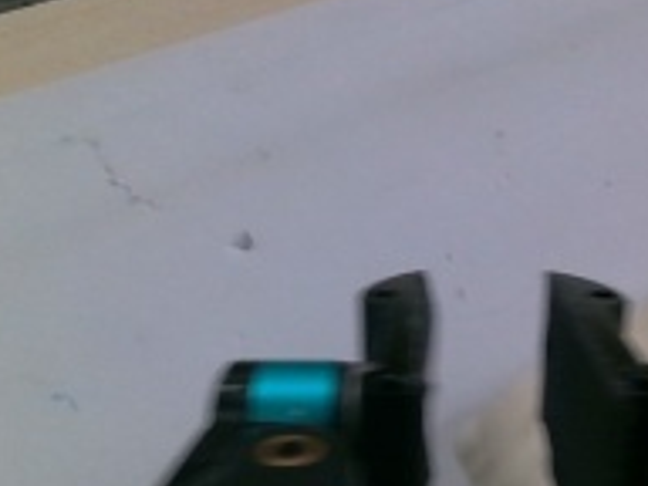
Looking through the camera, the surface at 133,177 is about 0.218 m away.
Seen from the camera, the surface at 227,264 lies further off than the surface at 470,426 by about 0.035 m.
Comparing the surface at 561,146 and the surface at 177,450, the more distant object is the surface at 561,146.
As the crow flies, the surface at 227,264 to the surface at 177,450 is 0.053 m.
